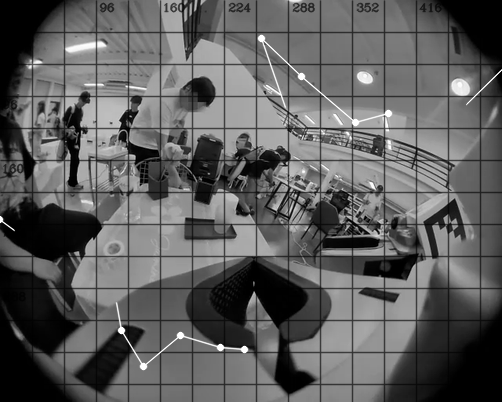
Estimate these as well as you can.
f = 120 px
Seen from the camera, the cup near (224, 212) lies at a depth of 0.46 meters.
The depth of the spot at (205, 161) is 2.45 meters.
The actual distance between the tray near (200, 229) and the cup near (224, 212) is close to 0.11 meters.
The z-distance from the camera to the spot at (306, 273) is 0.07 meters.
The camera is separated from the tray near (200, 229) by 0.43 meters.
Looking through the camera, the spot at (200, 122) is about 2.53 meters away.
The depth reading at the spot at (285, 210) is 2.82 meters.
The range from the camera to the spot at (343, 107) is 3.07 meters.
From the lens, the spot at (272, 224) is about 2.09 meters away.
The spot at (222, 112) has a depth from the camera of 2.67 meters.
